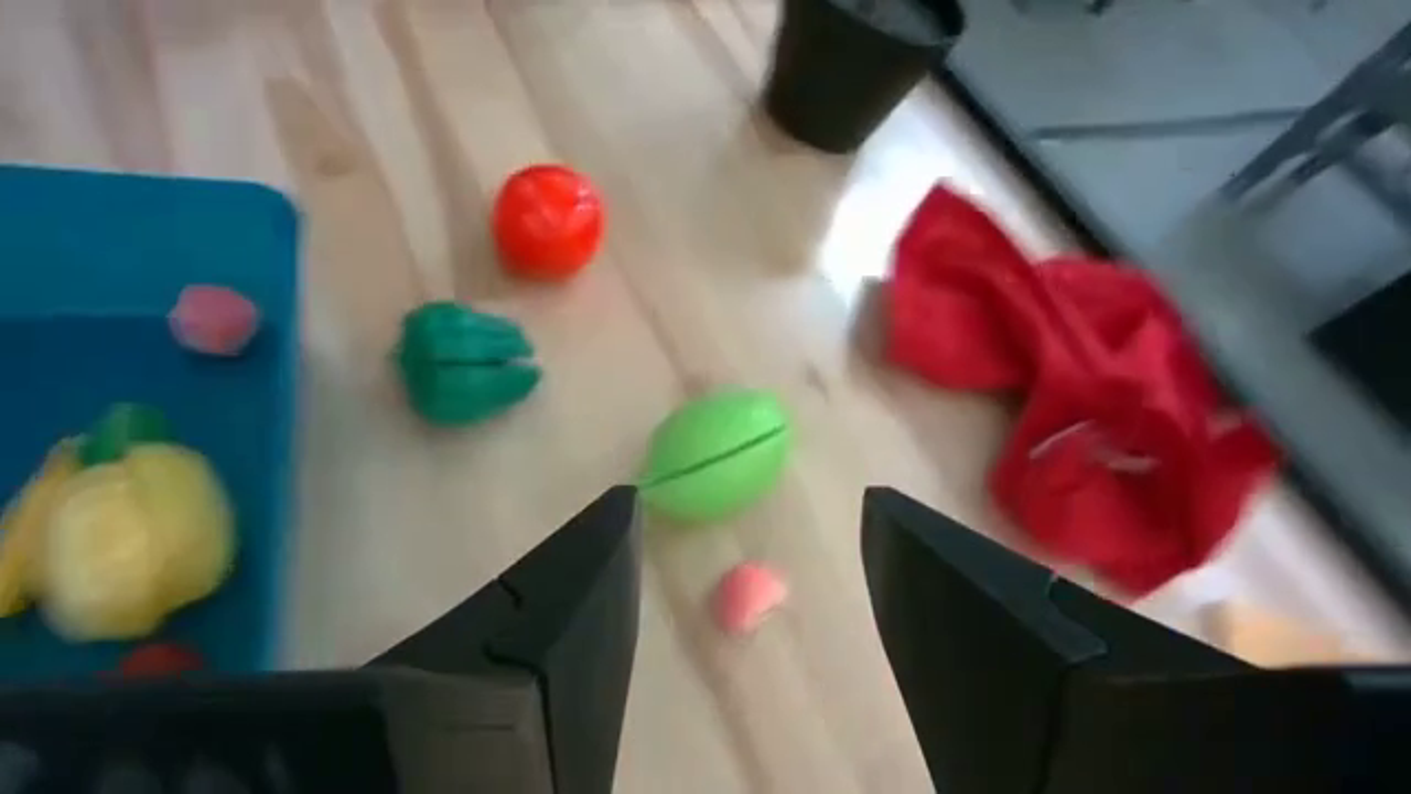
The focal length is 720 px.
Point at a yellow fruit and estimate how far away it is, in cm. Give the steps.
Position in the image: (139, 541)
Endpoints: (137, 446), (137, 636)
Size in the image = 636 - 446 = 190 px
Actual size ≈ 5.6 cm
Depth = focal length * actual size / size in the image = 720 * 5.6 / 190 = 21.2 cm
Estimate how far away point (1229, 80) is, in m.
3.085
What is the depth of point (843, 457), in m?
0.353
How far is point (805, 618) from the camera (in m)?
0.301
